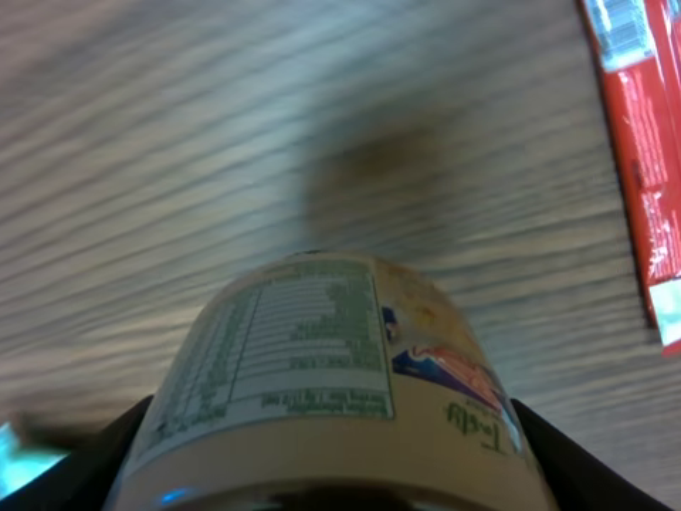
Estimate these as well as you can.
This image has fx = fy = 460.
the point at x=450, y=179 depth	17.6 centimetres
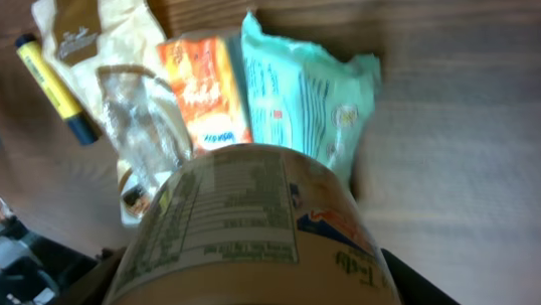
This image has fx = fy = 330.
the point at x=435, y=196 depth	19.2 centimetres
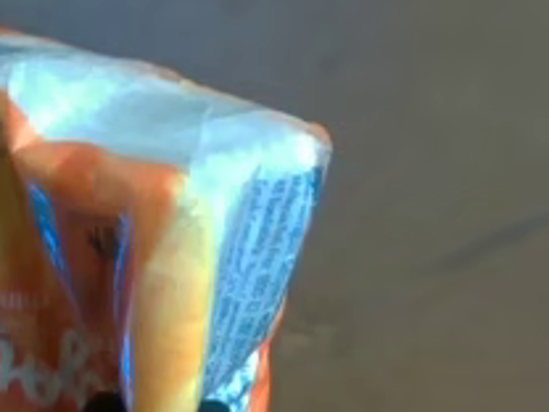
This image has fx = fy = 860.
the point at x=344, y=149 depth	23.0 centimetres
